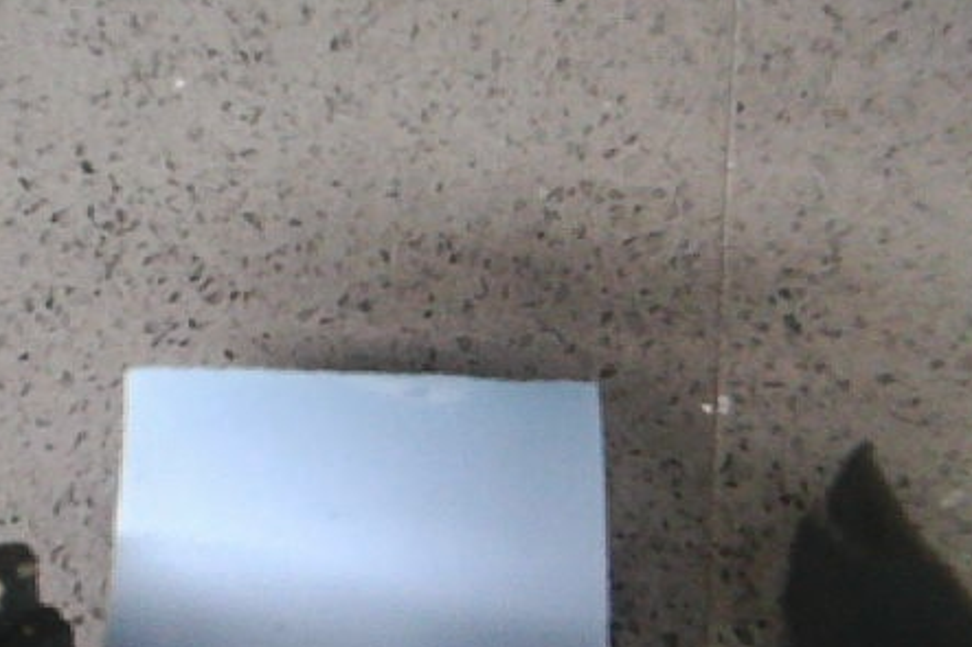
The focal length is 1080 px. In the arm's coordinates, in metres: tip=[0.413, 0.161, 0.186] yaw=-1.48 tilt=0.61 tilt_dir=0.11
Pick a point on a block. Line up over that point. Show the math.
Block: at (363, 610)
Where the gripper would land: (425, 613)
Offset right in the picture ≈ -0.008 m
Offset up in the picture ≈ 0.001 m
Picture right, in the arm's axes = (cos(yaw), sin(yaw)) = (cos(-1.48), sin(-1.48)) = (0.091, -0.996)
Picture up, in the arm's axes = (-sin(yaw), cos(yaw)) = (0.996, 0.091)
Move = offset right * picture right + offset up * picture up = -0.008 * (0.091, -0.996) + 0.001 * (0.996, 0.091) = (0.000, 0.008) m
Goal = tip + move = (0.413, 0.161) + (0.000, 0.008) = (0.413, 0.169) m
Distance to move = sqrt(0.000^2 + 0.008^2) = 0.008 m
Lined up to begin with (within 0.02 m)? 0.008 < 0.02, so yes
